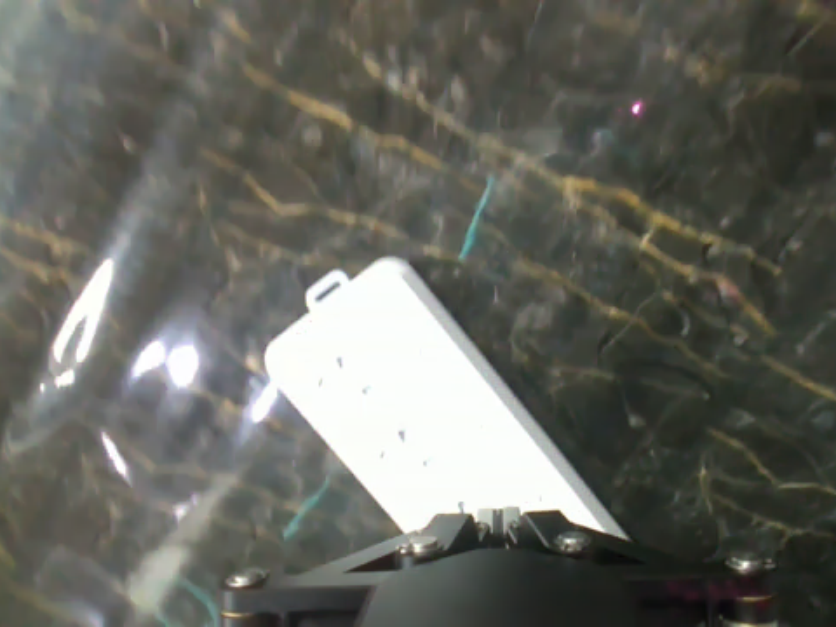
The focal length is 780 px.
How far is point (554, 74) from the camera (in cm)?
32.9
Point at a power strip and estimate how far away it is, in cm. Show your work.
Pixel: (413, 404)
Edge pixels: (369, 492), (503, 384)
Size in pixels = sqrt((503 - 369)^2 + (492 - 384)^2) = 172 px
Real size: about 7.6 cm
Depth = focal length * real size / size in pixels = 780 * 7.6 / 172 = 34.5 cm
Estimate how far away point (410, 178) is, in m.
0.34
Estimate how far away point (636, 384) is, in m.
0.36
